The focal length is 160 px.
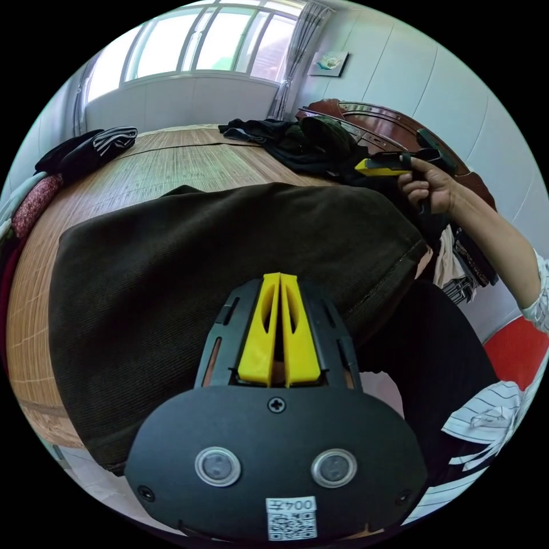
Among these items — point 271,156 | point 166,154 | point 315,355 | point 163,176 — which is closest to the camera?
point 315,355

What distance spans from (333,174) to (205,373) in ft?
2.371

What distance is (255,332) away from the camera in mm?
79

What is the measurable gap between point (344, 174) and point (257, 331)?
695 millimetres

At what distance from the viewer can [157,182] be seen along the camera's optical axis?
27.7 cm

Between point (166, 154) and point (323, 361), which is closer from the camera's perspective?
point (323, 361)

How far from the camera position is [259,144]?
634 mm

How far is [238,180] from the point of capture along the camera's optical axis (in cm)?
34.9

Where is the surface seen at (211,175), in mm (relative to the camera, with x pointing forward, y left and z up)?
(340, 166, 265)

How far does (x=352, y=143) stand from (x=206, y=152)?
598mm

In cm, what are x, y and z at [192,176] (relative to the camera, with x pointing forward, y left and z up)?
(32.1, 21.0, 25.8)

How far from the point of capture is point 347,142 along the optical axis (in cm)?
48.9

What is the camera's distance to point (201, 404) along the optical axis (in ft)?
0.143

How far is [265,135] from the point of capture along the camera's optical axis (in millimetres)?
608

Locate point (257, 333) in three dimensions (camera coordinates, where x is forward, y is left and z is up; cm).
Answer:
(7.8, 1.0, -2.7)

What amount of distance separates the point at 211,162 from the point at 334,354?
55.7 cm

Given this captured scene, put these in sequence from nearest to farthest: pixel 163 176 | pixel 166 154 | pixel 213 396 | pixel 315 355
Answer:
pixel 213 396, pixel 315 355, pixel 163 176, pixel 166 154

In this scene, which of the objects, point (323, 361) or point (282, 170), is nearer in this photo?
point (323, 361)

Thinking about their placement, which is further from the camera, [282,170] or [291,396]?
[282,170]

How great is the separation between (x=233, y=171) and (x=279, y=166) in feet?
0.671

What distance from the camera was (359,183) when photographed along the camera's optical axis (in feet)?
1.674

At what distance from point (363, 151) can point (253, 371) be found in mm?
954

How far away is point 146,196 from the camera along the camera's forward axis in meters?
0.242
